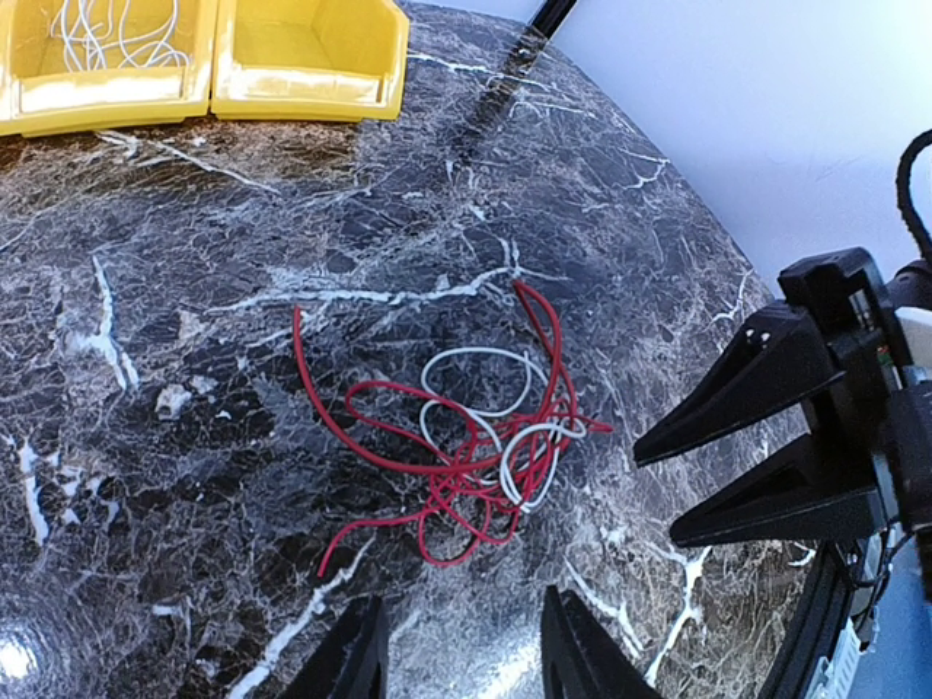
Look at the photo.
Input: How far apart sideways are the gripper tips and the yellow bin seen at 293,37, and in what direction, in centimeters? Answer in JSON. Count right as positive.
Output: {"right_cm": -13.4}
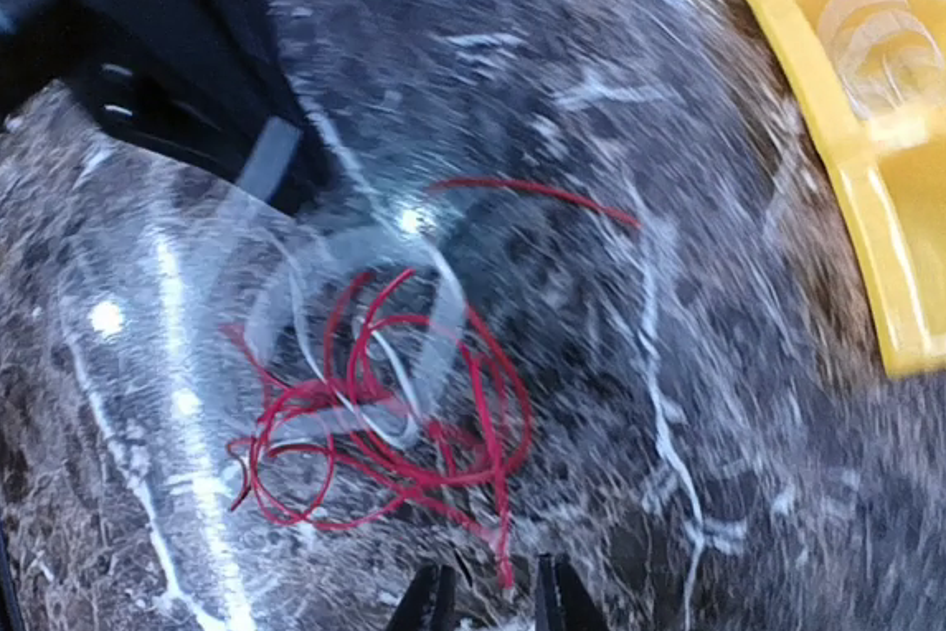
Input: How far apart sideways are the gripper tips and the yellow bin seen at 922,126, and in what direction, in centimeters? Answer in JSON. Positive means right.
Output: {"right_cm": 23.0}
